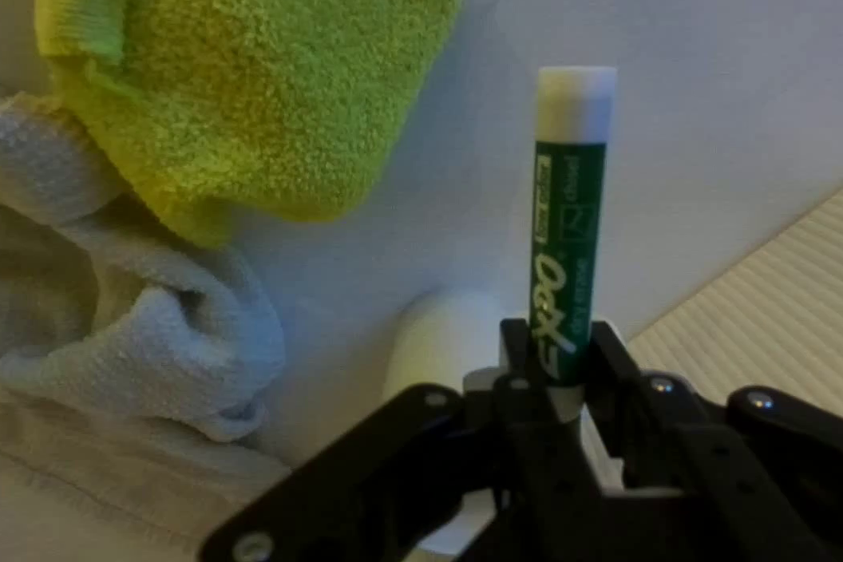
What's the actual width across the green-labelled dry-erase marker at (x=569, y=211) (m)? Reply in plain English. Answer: The real-world width of the green-labelled dry-erase marker at (x=569, y=211) is close to 0.016 meters.
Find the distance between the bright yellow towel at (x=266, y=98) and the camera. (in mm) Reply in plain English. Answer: Looking through the camera, the bright yellow towel at (x=266, y=98) is about 185 millimeters away.
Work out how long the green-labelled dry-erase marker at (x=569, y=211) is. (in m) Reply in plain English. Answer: At full length, the green-labelled dry-erase marker at (x=569, y=211) measures close to 0.079 meters.
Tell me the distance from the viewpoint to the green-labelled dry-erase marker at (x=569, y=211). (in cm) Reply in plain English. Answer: In this image, the depth of the green-labelled dry-erase marker at (x=569, y=211) is roughly 13.5 centimeters.
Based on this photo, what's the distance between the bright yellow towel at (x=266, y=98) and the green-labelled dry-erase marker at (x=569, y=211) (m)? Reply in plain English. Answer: The 3D distance between the bright yellow towel at (x=266, y=98) and the green-labelled dry-erase marker at (x=569, y=211) comes to 0.108 meters.
